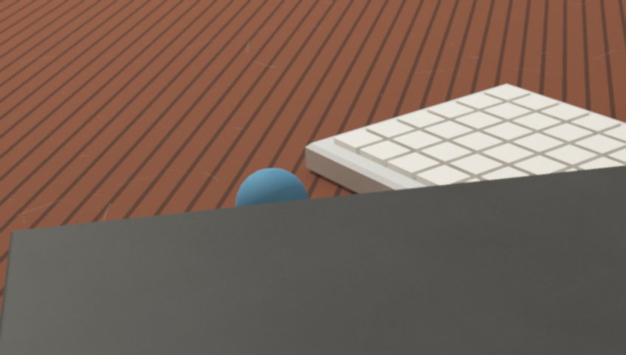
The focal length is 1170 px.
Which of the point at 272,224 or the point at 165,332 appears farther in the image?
the point at 272,224

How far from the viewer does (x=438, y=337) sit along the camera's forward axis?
0.237m

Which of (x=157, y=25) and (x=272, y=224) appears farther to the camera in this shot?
(x=157, y=25)

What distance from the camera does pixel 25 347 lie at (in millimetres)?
239

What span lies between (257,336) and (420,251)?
2.02 inches

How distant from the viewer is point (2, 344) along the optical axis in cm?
24.1

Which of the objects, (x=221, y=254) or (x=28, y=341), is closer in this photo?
(x=28, y=341)

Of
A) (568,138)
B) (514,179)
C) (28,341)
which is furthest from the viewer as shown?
(568,138)

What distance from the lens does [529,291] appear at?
9.98 inches

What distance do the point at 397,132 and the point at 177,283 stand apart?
285 mm

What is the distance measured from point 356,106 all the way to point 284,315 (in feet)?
1.243

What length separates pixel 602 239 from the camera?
0.904ft

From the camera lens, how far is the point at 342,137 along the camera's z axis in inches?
20.97

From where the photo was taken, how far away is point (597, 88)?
2.080ft

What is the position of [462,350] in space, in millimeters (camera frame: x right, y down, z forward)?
(30, 34, 233)

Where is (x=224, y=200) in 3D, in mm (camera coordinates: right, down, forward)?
(-39, 10, 513)

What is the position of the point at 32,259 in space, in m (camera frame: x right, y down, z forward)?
(-0.066, 0.019, 0.276)

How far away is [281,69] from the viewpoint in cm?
68.4

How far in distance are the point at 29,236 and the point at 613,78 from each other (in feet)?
1.432

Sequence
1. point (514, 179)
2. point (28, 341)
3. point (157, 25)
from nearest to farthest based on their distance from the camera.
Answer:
point (28, 341)
point (514, 179)
point (157, 25)

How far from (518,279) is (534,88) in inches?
15.46

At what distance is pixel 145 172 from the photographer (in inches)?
21.49

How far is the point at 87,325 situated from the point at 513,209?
111 mm
